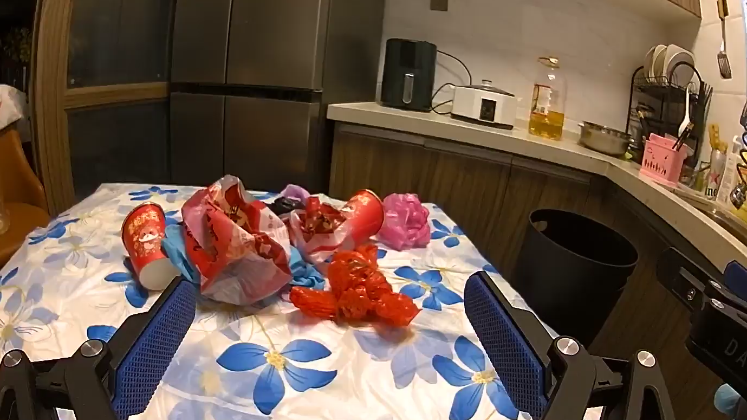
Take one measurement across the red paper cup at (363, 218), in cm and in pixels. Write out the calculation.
Real size ≈ 6.3 cm
Edge pixels: (348, 200), (376, 233)
Apparent size = √((376 - 348)² + (233 - 200)²) = 43 px
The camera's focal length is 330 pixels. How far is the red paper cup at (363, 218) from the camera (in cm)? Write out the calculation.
Distance = focal length × real size / apparent size = 330 × 6.3 / 43 = 48.3 cm
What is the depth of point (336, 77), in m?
1.135
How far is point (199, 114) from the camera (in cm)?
121.6
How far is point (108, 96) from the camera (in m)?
1.043
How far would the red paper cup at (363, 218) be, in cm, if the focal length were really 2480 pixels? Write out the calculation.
Distance = focal length × real size / apparent size = 2480 × 6.3 / 43 = 363.3 cm
